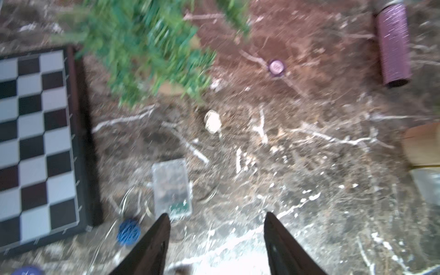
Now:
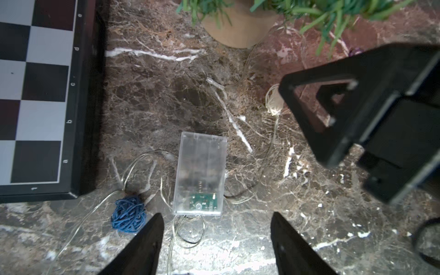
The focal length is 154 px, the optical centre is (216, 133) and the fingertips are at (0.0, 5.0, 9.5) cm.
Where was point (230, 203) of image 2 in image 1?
[200, 204]
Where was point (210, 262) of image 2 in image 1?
[195, 250]
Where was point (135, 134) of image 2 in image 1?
[123, 177]
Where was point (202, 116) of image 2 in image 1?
[166, 149]
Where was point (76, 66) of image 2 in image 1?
[75, 146]
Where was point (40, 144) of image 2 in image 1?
[63, 203]
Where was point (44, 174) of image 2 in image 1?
[69, 219]
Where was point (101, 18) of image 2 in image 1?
[84, 109]
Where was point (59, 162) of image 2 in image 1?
[76, 210]
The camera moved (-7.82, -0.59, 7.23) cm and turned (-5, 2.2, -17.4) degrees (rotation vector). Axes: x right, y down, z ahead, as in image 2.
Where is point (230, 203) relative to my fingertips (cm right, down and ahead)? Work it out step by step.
In image 1: (200, 204)
Lens distortion: small
Corrected for the turn = (200, 204) rotated by (5, -2.2, 17.4) degrees = (177, 180)
Shift in x = 177 - 230 = -53 px
Pixels from centre = 177 - 216 = -39 px
Depth = (focal length * move right - pixels from centre * move ahead) / shift = (154 * (-7.82) - (-39) * 7.23) / (-53) = (-1204.28 - (-281.97)) / (-53) = -922.31 / (-53) = 17.4 cm
Right of the camera ~ 1.6 cm
Down from the camera ~ 7.3 cm
From the fingertips = (right, down, depth) - fingertips = (1.6, 7.3, 17.4) - (0.0, 5.0, 9.5) = (1.6, 2.3, 7.9) cm
Would closing now pinch that exact spot? no
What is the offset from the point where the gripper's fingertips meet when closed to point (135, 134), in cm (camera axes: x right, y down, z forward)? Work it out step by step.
In image 1: (123, 177)
Lens distortion: small
Corrected for the turn = (123, 177) rotated by (5, -2.2, 17.4) degrees = (109, 133)
Shift in x = 109 - 135 = -26 px
Pixels from centre = 109 - 216 = -107 px
Depth = (focal length * move right - pixels from centre * move ahead) / shift = (154 * (-7.82) - (-107) * 7.23) / (-26) = (-1204.28 - (-773.61)) / (-26) = -430.67 / (-26) = 16.6 cm
Right of the camera = (x - centre x) * depth / focal length = (135 - 216) * 16.6 / 154 = -8.7 cm
Down from the camera = (y - centre y) * depth / focal length = (134 - 133) * 16.6 / 154 = 0.1 cm
From the fingertips = (right, down, depth) - fingertips = (-8.7, 0.1, 16.6) - (0.0, 5.0, 9.5) = (-8.7, -4.9, 7.1) cm
Would closing now pinch that exact spot? no
